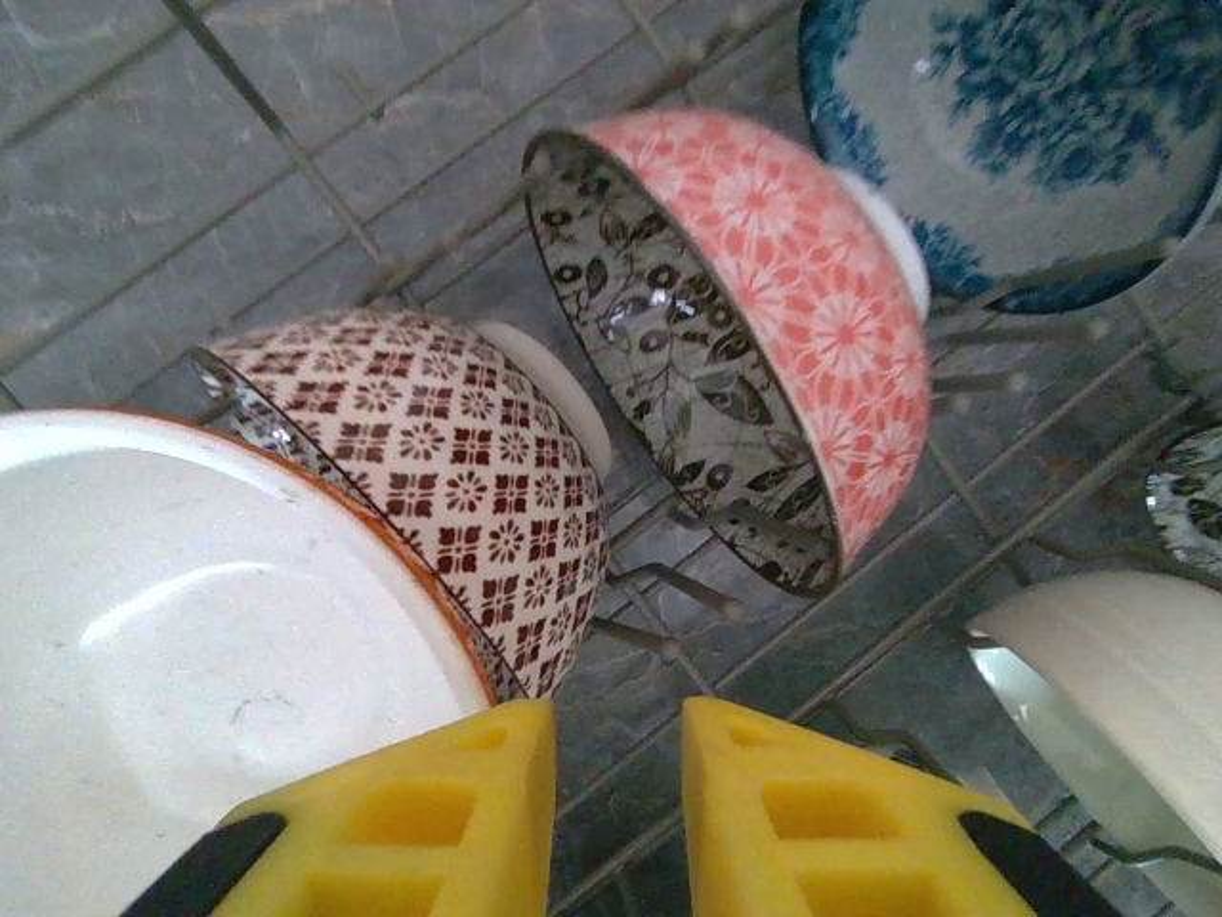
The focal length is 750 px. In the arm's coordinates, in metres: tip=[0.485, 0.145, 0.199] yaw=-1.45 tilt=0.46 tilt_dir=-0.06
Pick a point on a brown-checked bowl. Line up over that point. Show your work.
Brown-checked bowl: pixel (459, 478)
Where the gripper would land: (592, 609)
Offset right in the picture ≈ -0.027 m
Offset up in the picture ≈ 0.029 m
Picture right, in the arm's axes = (cos(yaw), sin(yaw)) = (cos(-1.45), sin(-1.45)) = (0.121, -0.993)
Picture up, in the arm's axes = (-sin(yaw), cos(yaw)) = (0.993, 0.121)
Move = offset right × picture right + offset up × picture up = -0.027 × (0.121, -0.993) + 0.029 × (0.993, 0.121) = (0.026, 0.030) m
New position = tip + move = (0.485, 0.145) + (0.026, 0.030) = (0.511, 0.175) m
Distance to move = √(0.026² + 0.030²) = 0.040 m
Lined up before the move (within 0.02 m)? 0.040 ≥ 0.02, so no
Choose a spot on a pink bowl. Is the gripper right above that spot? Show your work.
Pink bowl: pixel (783, 325)
Where the gripper would land: (592, 609)
Offset right in the picture ≈ 0.027 m
Offset up in the picture ≈ 0.054 m
Picture right, in the arm's axes = (cos(yaw), sin(yaw)) = (cos(-1.45), sin(-1.45)) = (0.121, -0.993)
Picture up, in the arm's axes = (-sin(yaw), cos(yaw)) = (0.993, 0.121)
Move = offset right × picture right + offset up × picture up = 0.027 × (0.121, -0.993) + 0.054 × (0.993, 0.121) = (0.057, -0.020) m
New position = tip + move = (0.485, 0.145) + (0.057, -0.020) = (0.542, 0.125) m
Distance to move = √(0.057² + (-0.020)²) = 0.060 m
Lined up (within 0.02 m)? 0.060 ≥ 0.02, so no
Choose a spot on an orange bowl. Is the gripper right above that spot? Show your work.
Orange bowl: pixel (210, 631)
Where the gripper would land: (592, 609)
Offset right in the picture ≈ -0.071 m
Offset up in the picture ≈ 0.002 m
Picture right, in the arm's axes = (cos(yaw), sin(yaw)) = (cos(-1.45), sin(-1.45)) = (0.121, -0.993)
Picture up, in the arm's axes = (-sin(yaw), cos(yaw)) = (0.993, 0.121)
Move = offset right × picture right + offset up × picture up = -0.071 × (0.121, -0.993) + 0.002 × (0.993, 0.121) = (-0.007, 0.071) m
New position = tip + move = (0.485, 0.145) + (-0.007, 0.071) = (0.478, 0.216) m
Distance to move = √((-0.007)² + 0.071²) = 0.071 m
Lined up (within 0.02 m)? 0.071 ≥ 0.02, so no
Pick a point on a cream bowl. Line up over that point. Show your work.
Cream bowl: pixel (1127, 688)
Where the gripper would land: (592, 609)
Offset right in the picture ≈ 0.123 m
Offset up in the picture ≈ -0.020 m
Picture right, in the arm's axes = (cos(yaw), sin(yaw)) = (cos(-1.45), sin(-1.45)) = (0.121, -0.993)
Picture up, in the arm's axes = (-sin(yaw), cos(yaw)) = (0.993, 0.121)
Move = offset right × picture right + offset up × picture up = 0.123 × (0.121, -0.993) + (-0.020) × (0.993, 0.121) = (-0.005, -0.125) m
New position = tip + move = (0.485, 0.145) + (-0.005, -0.125) = (0.480, 0.020) m
Distance to move = √((-0.005)² + (-0.125)²) = 0.125 m
Lined up before the move (within 0.02 m)? 0.125 ≥ 0.02, so no
